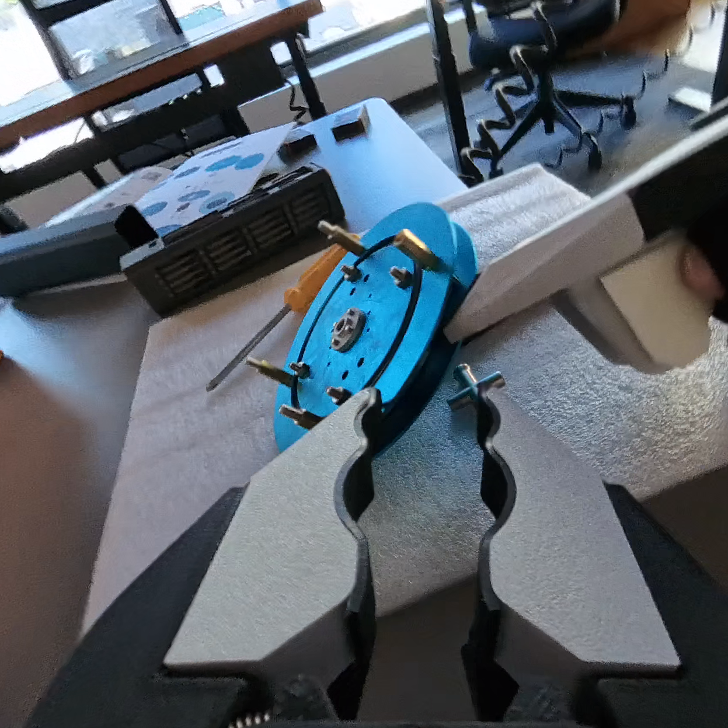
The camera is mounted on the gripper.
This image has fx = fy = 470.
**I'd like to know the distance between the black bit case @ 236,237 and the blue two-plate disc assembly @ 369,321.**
9.6 in

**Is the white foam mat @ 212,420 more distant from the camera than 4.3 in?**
yes

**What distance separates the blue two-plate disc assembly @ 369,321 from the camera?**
7.3 in

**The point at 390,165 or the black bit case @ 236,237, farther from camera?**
the point at 390,165

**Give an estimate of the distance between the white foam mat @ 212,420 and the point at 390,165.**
12.9 in

